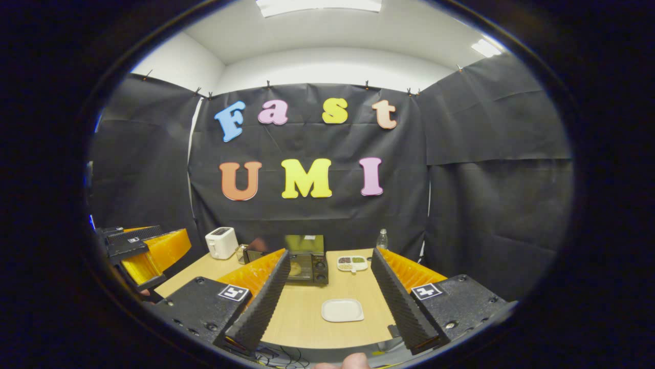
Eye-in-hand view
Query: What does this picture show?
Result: A fisheye view past gripper fingers shows a wooden table with a few kitchen items on it and colourful letters on a black curtain behind.
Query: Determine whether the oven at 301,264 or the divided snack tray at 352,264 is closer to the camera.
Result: the oven
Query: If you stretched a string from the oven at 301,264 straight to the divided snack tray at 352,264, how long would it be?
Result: 29.7 centimeters
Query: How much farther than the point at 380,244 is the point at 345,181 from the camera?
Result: 40.3 centimeters
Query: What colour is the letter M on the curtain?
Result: Yellow.
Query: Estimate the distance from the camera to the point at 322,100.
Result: 111.1 centimeters
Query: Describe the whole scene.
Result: A light wooden table stands in a space enclosed by black curtains, with large letters reading "Fast UMI" on the back one. On the table are a white appliance, a dark oven-like appliance, a divided tray and a plain white tray. Black and orange gripper fingers reach in from both sides.
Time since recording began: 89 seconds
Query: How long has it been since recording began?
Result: It has been 89 seconds since recording began.
